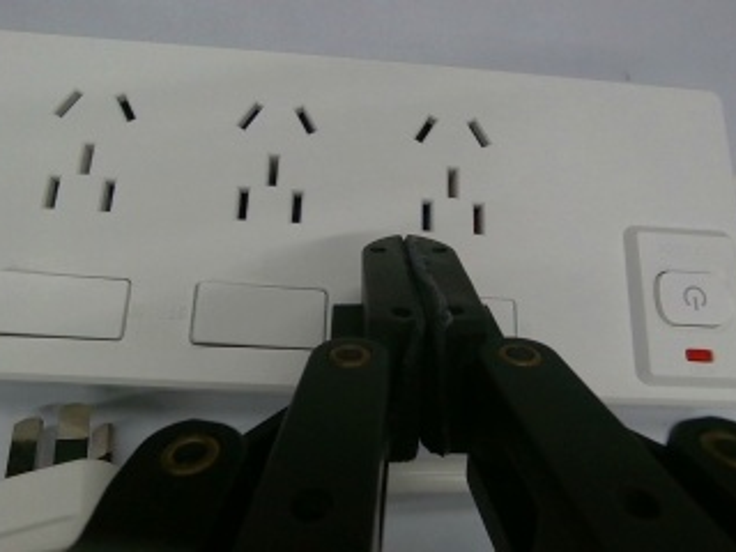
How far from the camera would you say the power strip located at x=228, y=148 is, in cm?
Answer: Around 12.1 centimeters
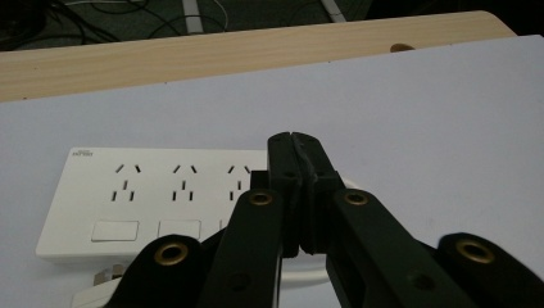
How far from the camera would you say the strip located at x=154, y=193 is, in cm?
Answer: Around 21.3 centimeters
